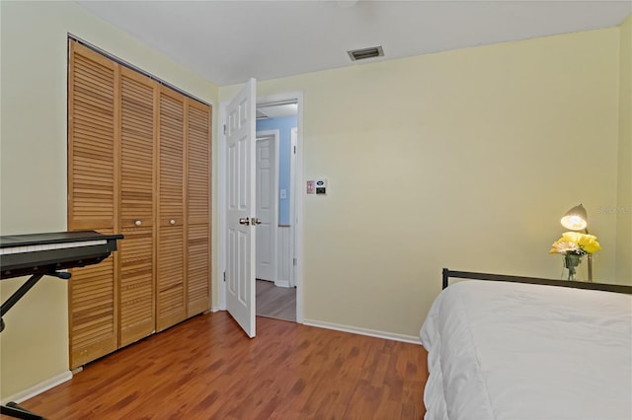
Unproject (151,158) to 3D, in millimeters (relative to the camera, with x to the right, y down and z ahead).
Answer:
(-1271, -401, 2361)

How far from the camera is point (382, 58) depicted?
8.00 ft

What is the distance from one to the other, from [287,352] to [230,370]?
43 centimetres

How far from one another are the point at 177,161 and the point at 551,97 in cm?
285

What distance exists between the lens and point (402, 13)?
6.12ft

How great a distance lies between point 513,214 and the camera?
2.17 meters

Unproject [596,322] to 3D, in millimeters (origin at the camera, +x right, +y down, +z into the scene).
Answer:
(949, 382, 1032)

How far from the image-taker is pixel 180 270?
2.65m

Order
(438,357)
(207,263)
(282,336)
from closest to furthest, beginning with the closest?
(438,357) → (282,336) → (207,263)

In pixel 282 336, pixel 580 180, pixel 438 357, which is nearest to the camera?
pixel 438 357

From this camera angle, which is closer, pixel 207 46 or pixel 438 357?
pixel 438 357

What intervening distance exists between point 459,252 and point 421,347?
78cm

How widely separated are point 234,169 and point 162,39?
1097mm

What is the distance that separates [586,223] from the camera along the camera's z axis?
6.31 feet

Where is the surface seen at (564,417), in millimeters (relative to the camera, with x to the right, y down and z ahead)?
(461, 386, 567)

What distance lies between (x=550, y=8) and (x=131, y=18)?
2.55 metres

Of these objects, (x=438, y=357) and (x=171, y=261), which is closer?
(x=438, y=357)

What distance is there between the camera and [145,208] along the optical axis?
2.32 meters

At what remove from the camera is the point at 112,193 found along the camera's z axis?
81.3 inches

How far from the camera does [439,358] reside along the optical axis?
1.21 metres

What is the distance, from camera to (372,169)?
2535 mm

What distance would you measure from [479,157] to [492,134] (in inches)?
7.1
